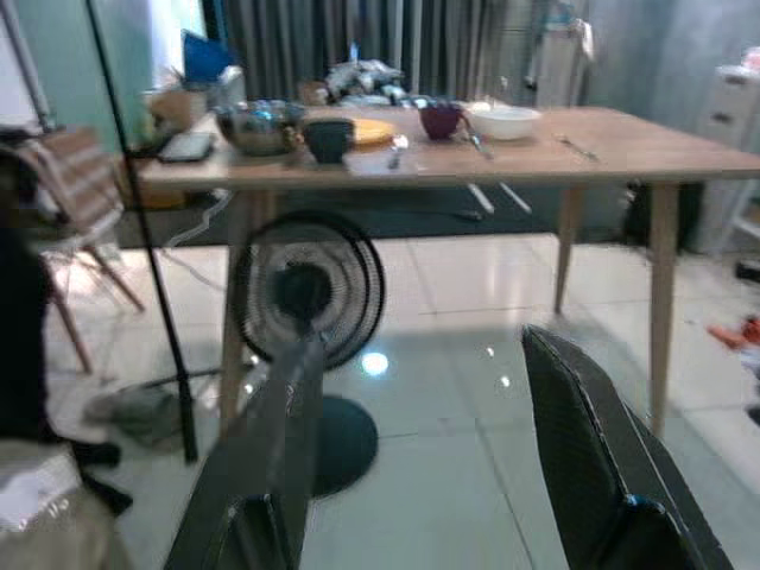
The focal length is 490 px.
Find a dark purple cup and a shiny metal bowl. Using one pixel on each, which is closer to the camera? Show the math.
Dark purple cup: pixel (439, 119), depth ≈ 92.3 cm
Shiny metal bowl: pixel (259, 127), depth ≈ 81.9 cm
Depths: 81.9 < 92.3
Answer: shiny metal bowl
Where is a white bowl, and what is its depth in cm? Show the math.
Location: (505, 124)
Opposite edges: (472, 122), (536, 122)
Size in the image = 536 − 472 = 64 px
Actual size ≈ 12.1 cm
Distance = focal length × actual size ÷ size in the image = 490 × 12.1 ÷ 64 = 92.6 cm
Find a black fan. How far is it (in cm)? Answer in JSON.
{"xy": [310, 282], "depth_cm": 92.9}
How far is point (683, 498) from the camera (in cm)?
6.6
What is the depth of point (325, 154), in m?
0.803
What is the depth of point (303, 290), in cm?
92.6
